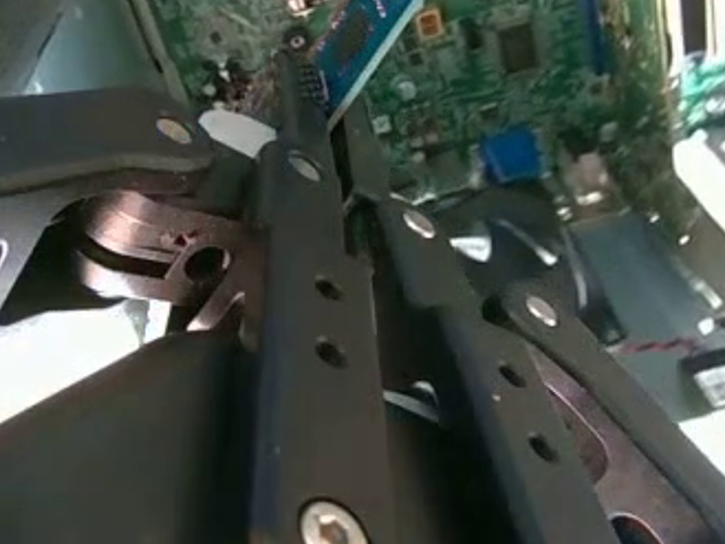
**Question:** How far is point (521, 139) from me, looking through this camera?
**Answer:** about 373 millimetres

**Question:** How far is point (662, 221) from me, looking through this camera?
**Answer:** about 339 millimetres

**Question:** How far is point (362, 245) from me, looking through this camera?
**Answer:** about 127 millimetres

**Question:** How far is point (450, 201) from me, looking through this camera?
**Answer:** about 333 millimetres

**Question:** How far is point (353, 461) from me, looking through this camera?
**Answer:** about 77 millimetres

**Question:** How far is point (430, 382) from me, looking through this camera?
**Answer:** about 103 millimetres

